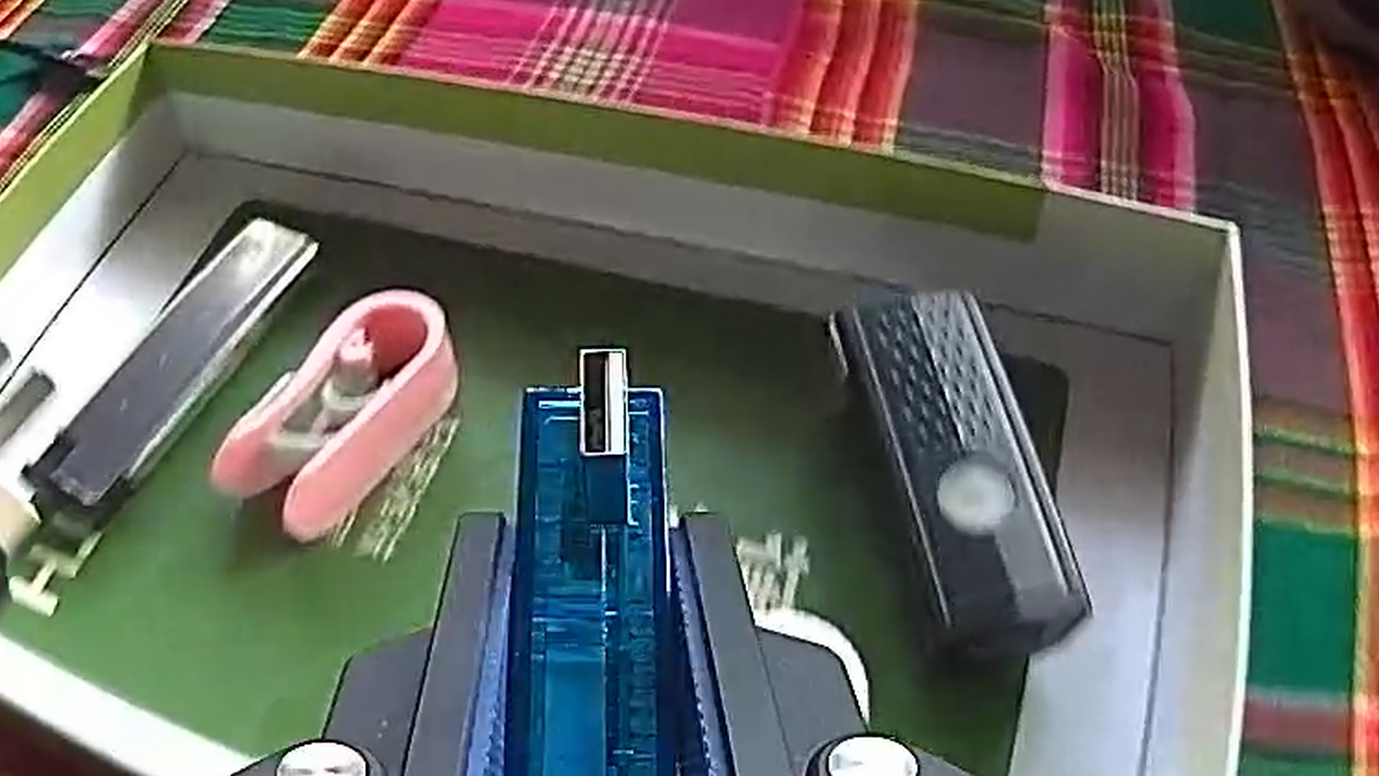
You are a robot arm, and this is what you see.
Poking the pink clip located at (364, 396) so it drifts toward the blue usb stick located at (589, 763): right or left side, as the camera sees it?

Left

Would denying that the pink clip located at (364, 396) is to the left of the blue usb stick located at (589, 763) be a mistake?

Yes

